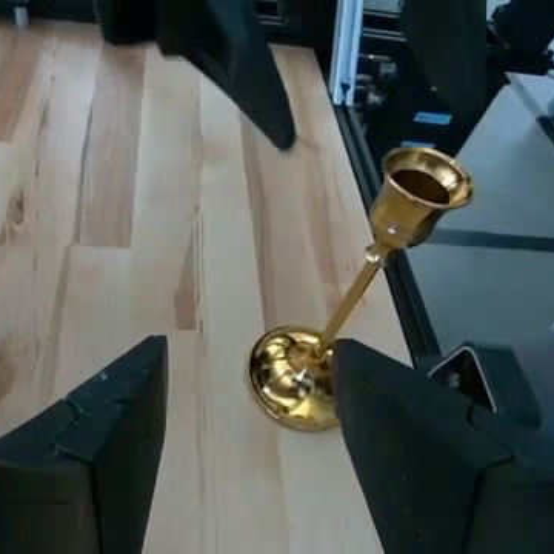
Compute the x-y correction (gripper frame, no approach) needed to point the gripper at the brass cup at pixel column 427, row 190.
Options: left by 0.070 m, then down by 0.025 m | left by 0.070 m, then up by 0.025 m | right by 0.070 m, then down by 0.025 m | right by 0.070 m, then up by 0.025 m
right by 0.070 m, then up by 0.025 m
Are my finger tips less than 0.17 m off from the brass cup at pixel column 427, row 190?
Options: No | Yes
Yes
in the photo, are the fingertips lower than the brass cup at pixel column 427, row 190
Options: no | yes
yes
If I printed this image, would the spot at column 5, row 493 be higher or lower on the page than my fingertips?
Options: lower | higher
lower
